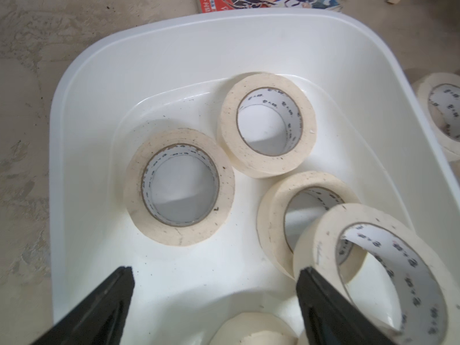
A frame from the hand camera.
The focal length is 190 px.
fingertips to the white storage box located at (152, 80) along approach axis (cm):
18
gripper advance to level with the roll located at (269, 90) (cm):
18
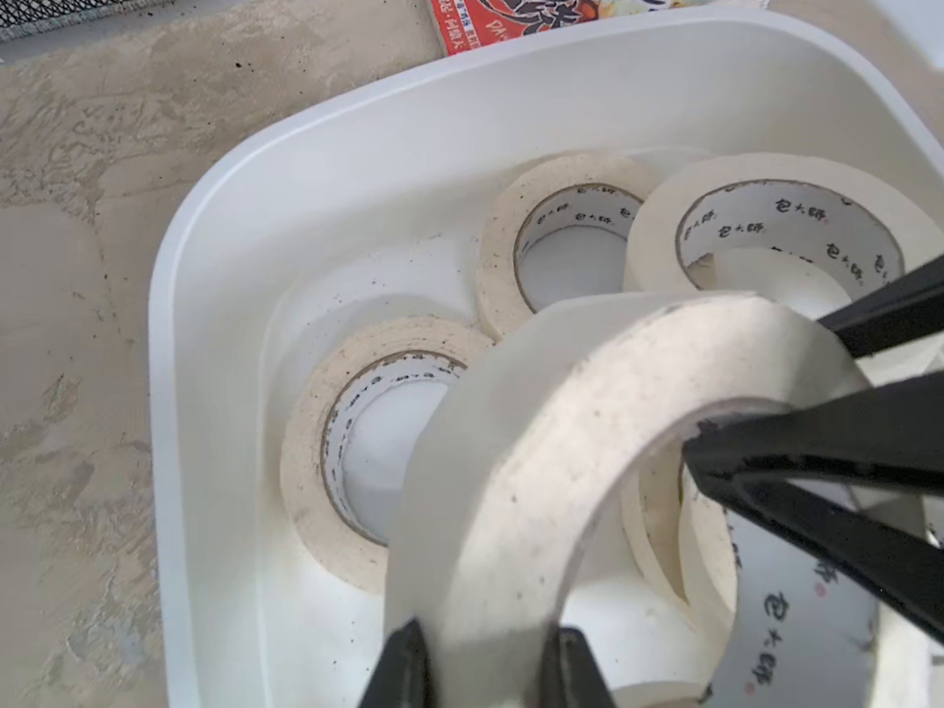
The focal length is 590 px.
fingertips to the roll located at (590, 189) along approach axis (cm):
23
